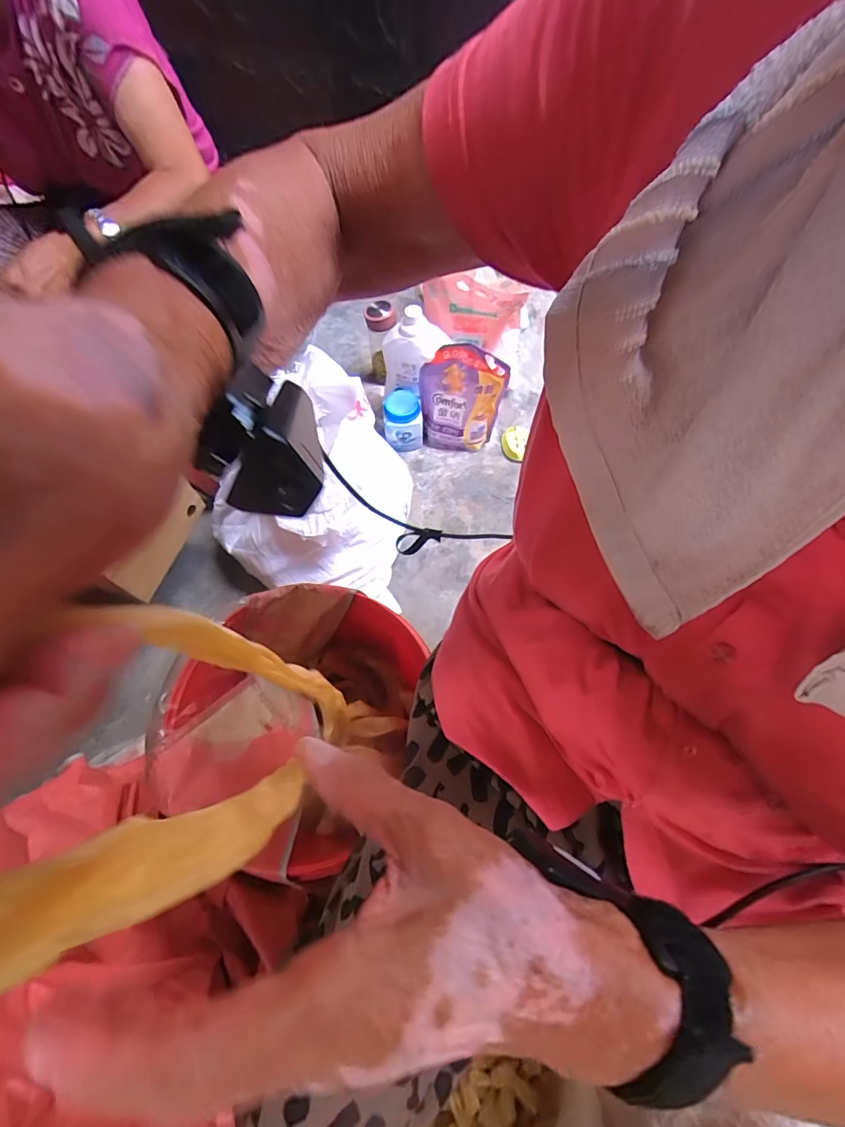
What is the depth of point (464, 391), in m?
0.93
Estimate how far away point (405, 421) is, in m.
0.97
